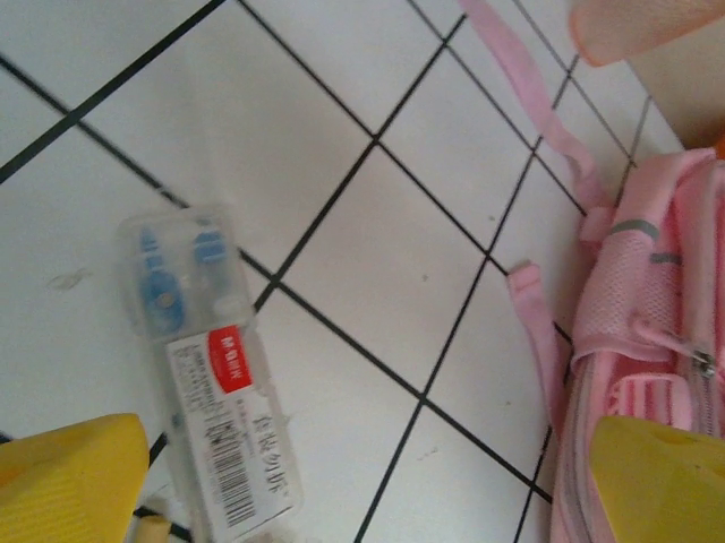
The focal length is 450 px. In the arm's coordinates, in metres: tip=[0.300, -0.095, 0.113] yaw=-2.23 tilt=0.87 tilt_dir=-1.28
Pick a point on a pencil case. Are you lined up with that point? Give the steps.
Pencil case: pixel (206, 375)
Spot straight below the gripper: (232, 407)
Error right in the image ≈ -0.010 m
Error up in the image ≈ 0.011 m
Image right, in the arm's axes = (cos(yaw), sin(yaw)) = (cos(-2.23), sin(-2.23)) = (-0.612, -0.790)
Image up, in the arm's axes = (-sin(yaw), cos(yaw)) = (0.790, -0.612)
Move = error right × image right + error up × image up = -0.010 × (-0.612, -0.790) + 0.011 × (0.790, -0.612) = (0.015, 0.001) m
New position = tip + move = (0.300, -0.095) + (0.015, 0.001) = (0.315, -0.094) m
Distance to move = √(0.015² + 0.001²) = 0.015 m
Lined up (within 0.02 m)? 0.015 < 0.02, so yes
